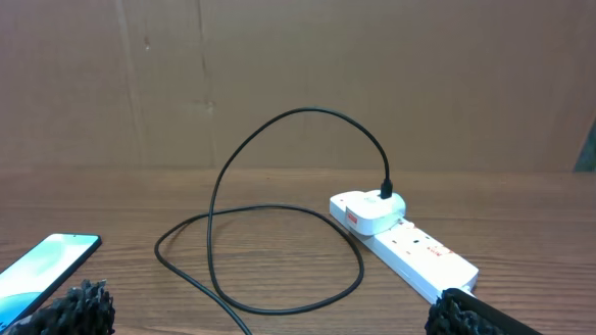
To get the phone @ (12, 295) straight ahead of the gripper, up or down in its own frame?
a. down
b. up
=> a. down
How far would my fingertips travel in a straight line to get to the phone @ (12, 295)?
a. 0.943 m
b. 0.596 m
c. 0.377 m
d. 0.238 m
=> c. 0.377 m
